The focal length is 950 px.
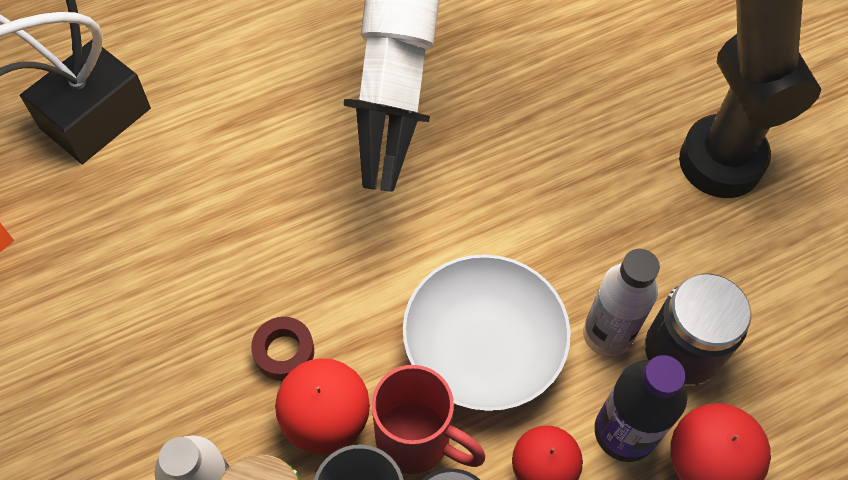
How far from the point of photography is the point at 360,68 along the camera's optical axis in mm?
1050

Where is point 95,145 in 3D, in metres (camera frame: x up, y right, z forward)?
(0.098, -0.340, 0.982)

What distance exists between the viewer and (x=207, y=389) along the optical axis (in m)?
0.875

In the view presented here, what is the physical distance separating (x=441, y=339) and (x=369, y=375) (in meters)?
0.076

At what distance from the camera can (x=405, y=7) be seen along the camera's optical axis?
0.799m

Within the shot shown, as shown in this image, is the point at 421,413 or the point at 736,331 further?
the point at 421,413

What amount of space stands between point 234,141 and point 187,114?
0.063 m

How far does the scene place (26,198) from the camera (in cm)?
96.7

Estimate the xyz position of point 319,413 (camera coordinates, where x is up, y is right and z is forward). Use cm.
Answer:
(-14.4, -8.7, 79.1)

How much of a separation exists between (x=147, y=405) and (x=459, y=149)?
15.90 inches

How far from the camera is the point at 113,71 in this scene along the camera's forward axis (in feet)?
3.166

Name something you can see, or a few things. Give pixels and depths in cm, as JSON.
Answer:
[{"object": "bowl", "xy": [488, 330], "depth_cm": 90.2}, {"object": "bottle", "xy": [190, 460], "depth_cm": 72.1}]

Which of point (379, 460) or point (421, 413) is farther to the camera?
point (421, 413)

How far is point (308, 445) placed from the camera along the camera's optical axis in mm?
803

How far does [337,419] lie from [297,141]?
33.5 cm

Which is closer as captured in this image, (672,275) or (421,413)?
(421,413)

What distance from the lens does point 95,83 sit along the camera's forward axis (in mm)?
958

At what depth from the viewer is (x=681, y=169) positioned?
3.262ft
